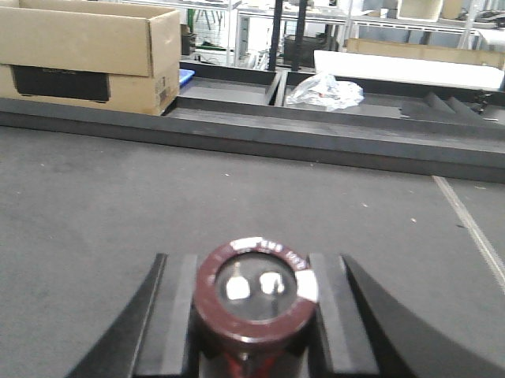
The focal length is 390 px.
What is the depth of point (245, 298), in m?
0.090
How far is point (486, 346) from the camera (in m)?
0.513
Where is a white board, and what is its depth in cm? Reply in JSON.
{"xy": [406, 68], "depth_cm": 204.2}
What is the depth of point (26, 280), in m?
0.562
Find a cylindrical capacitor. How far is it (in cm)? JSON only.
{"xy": [257, 292], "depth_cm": 9.1}
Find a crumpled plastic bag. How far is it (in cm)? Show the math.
Pixel: (323, 91)
Endpoints: (296, 86), (363, 97)
Span in the image = √((363 − 296)² + (97 − 86)²) = 68 px
Actual span ≈ 26.5 cm
Distance from the camera = focal length × actual span / span in the image = 390 × 26.5 / 68 = 152.0 cm
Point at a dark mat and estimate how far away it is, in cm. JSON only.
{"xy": [95, 205], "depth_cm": 73.3}
